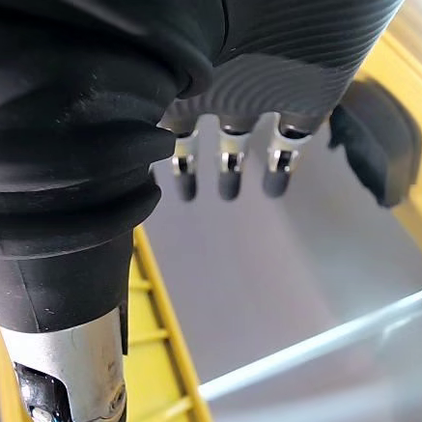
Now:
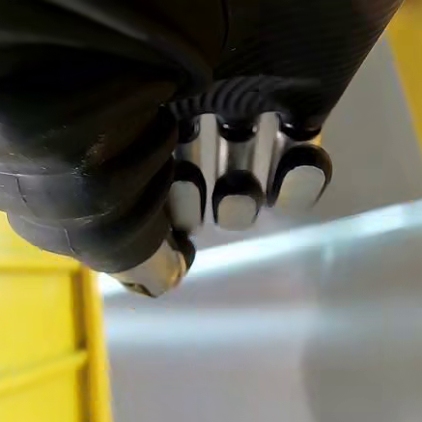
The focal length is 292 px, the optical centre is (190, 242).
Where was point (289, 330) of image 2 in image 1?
[372, 410]
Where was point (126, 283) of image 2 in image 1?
on the gripper
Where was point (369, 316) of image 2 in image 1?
out of view
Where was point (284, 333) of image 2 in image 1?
[369, 414]
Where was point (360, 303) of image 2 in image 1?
out of view
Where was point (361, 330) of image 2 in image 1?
out of view
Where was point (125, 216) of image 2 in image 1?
on the gripper
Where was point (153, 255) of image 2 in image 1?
on the gripper
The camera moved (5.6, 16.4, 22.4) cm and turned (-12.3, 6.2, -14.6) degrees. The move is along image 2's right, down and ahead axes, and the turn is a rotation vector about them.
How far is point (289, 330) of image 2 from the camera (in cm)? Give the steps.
Same point in image 1: (372, 410)
Lens distortion: small
Corrected for the turn = (372, 410) rotated by (12.3, -6.2, 14.6) degrees = (283, 359)
Parallax in y = 359 - 330 = 29 px
Pixels from centre = 359 - 242 = 117 px
Depth = (focal length * move down - pixels from centre * move ahead) / parallax = (292 * 16.4 - 117 * 22.4) / 29 = (4788.8 - 2620.8) / 29 = 2168 / 29 = 74.8 cm
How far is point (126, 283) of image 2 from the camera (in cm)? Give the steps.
Same point in image 1: it moves with the camera, so can't triangulate
Depth ~ 10.6 cm
